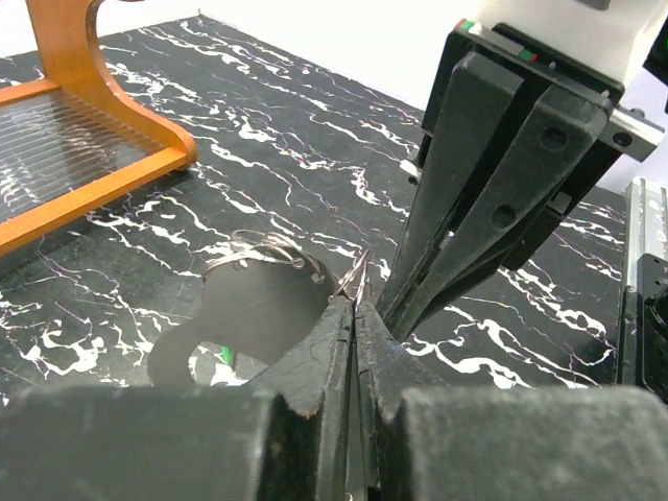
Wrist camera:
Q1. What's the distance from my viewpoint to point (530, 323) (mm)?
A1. ~370 mm

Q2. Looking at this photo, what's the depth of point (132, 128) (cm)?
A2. ~43.8 cm

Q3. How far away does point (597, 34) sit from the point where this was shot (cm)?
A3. ~13.7 cm

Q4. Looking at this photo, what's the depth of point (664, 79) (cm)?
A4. ~21.0 cm

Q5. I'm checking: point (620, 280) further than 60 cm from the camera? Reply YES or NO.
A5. NO

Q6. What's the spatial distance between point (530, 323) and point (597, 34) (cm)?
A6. ~27.9 cm

